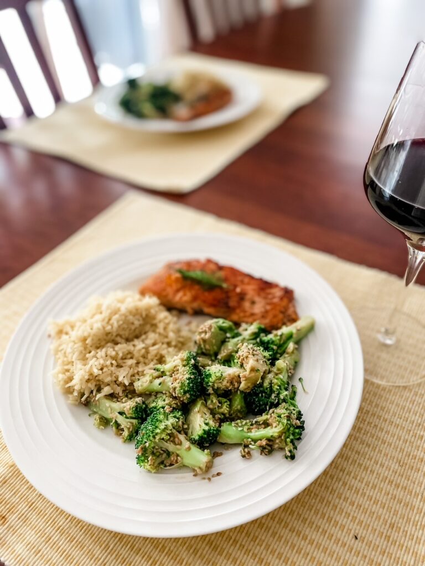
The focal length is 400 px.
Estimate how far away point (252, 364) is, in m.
0.29
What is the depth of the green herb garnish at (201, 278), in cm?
37.5
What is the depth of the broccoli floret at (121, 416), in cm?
29.2
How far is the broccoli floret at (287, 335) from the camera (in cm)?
33.3
